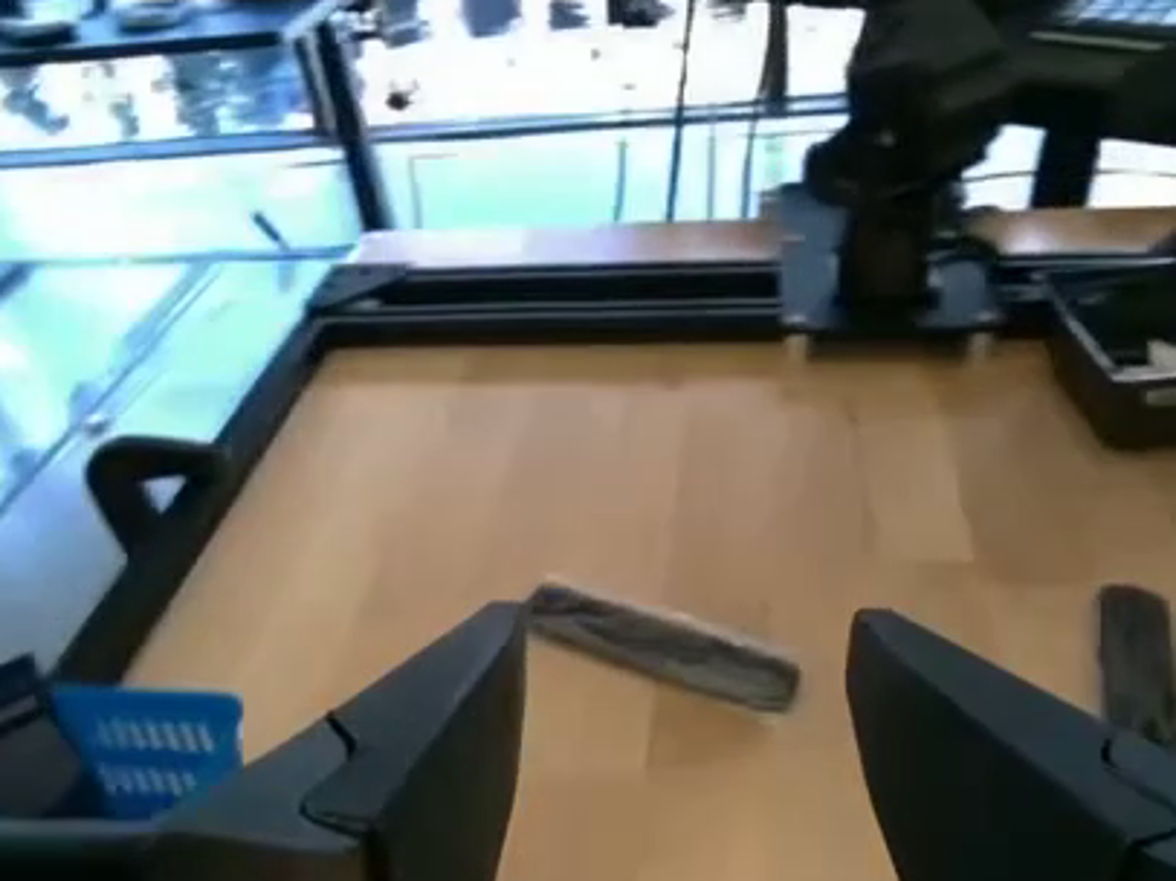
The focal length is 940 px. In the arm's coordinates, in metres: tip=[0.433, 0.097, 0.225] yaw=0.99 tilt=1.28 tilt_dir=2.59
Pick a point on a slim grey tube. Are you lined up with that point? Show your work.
Slim grey tube: pixel (664, 647)
Where the gripper would land if lowered straight down: below the image
Error right in the image ≈ -0.002 m
Error up in the image ≈ 0.204 m
Image right, in the arm's axes = (cos(yaw), sin(yaw)) = (cos(0.99), sin(0.99)) = (0.549, 0.836)
Image up, in the arm's axes = (-sin(yaw), cos(yaw)) = (-0.836, 0.549)
Move = error right × image right + error up × image up = -0.002 × (0.549, 0.836) + 0.204 × (-0.836, 0.549) = (-0.172, 0.110) m
New position = tip + move = (0.433, 0.097) + (-0.172, 0.110) = (0.261, 0.207) m
Distance to move = √((-0.172)² + 0.110²) = 0.204 m
Lined up (within 0.02 m)? 0.204 ≥ 0.02, so no
